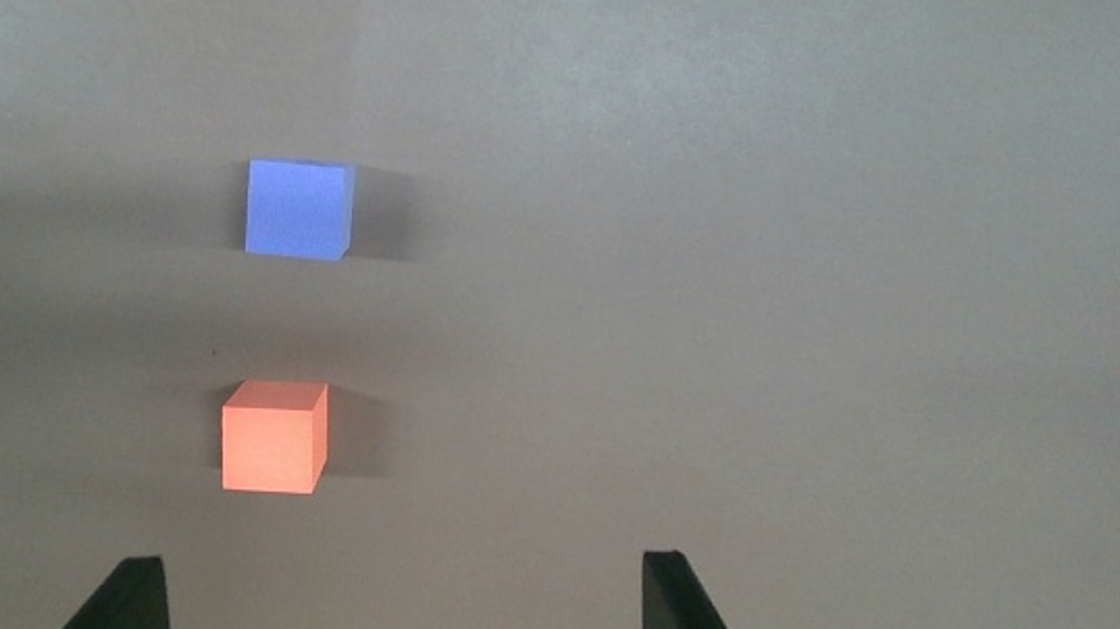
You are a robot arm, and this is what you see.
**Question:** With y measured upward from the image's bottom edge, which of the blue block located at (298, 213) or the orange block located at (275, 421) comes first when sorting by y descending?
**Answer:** the blue block

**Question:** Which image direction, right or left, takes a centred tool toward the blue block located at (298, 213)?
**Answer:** left

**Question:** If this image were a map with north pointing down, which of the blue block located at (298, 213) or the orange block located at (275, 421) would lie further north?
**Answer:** the orange block

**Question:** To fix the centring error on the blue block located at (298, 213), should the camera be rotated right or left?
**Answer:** left

